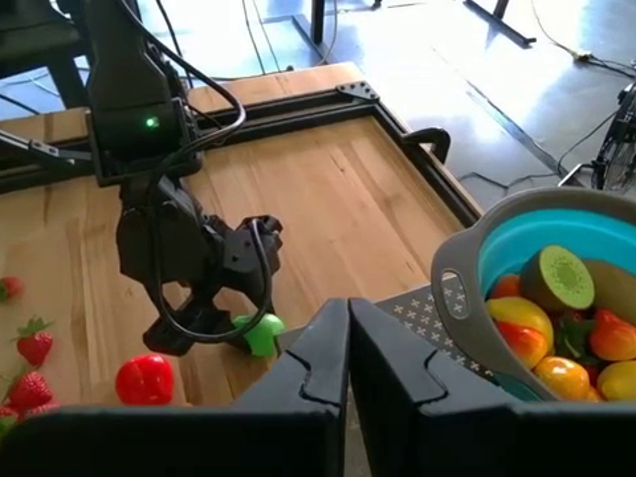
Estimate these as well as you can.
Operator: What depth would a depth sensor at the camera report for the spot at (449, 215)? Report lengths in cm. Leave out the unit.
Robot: 61.3
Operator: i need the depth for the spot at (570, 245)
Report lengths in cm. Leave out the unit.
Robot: 34.8
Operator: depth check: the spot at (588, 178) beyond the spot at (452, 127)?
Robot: No
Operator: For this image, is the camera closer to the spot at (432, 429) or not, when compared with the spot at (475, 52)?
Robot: Yes
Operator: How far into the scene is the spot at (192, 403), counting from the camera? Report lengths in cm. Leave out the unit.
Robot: 42.5
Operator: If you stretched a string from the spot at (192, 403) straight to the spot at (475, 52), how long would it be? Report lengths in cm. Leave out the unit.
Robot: 298.2
